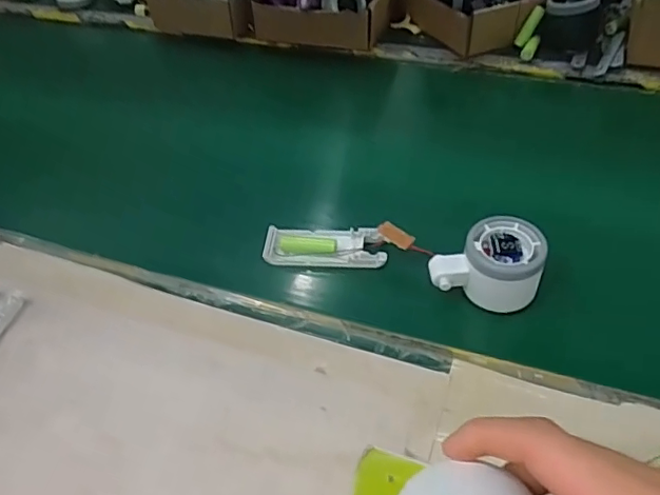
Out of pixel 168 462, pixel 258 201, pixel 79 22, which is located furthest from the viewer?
pixel 258 201

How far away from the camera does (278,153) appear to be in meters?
1.093

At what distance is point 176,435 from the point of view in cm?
39.6

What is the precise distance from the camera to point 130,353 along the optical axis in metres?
0.441

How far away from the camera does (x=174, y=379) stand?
423 mm

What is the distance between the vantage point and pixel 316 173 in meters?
1.114

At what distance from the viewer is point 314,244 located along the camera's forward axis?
20.13 inches

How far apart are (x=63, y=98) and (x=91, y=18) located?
0.237 m

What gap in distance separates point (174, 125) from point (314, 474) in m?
0.799

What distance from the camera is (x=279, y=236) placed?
52.3 cm

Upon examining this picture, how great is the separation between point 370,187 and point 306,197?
12.4 centimetres

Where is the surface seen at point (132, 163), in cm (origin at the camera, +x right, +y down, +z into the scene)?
(-36.6, -15.5, 109.7)

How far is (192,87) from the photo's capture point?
980mm

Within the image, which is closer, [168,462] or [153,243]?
[168,462]

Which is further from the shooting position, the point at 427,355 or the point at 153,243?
the point at 153,243

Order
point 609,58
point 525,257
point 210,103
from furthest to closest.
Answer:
point 210,103 → point 609,58 → point 525,257

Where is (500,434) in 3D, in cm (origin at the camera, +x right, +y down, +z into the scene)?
(5.9, 6.4, 20.4)

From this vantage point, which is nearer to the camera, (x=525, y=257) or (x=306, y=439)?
(x=306, y=439)

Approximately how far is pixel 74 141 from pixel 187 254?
0.293 m

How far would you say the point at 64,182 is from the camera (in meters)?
1.133

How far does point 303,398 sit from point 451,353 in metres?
0.111

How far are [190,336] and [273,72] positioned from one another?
25.40 inches

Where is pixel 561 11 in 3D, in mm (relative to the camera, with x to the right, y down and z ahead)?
(272, -278, 696)
